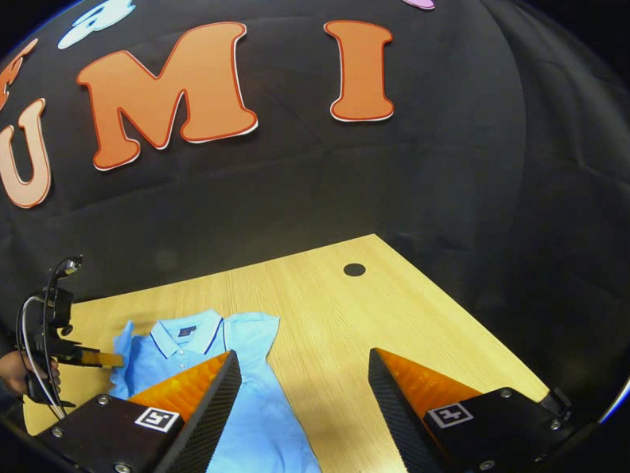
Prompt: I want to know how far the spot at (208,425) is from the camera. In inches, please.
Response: 2.8 inches

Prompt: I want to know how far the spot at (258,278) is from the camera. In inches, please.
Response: 22.6 inches

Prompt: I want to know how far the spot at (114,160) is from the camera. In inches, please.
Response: 14.6 inches

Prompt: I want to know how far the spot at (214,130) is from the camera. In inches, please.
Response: 16.5 inches

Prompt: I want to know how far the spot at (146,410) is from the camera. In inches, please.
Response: 2.2 inches

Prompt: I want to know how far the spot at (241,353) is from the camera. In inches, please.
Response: 14.7 inches

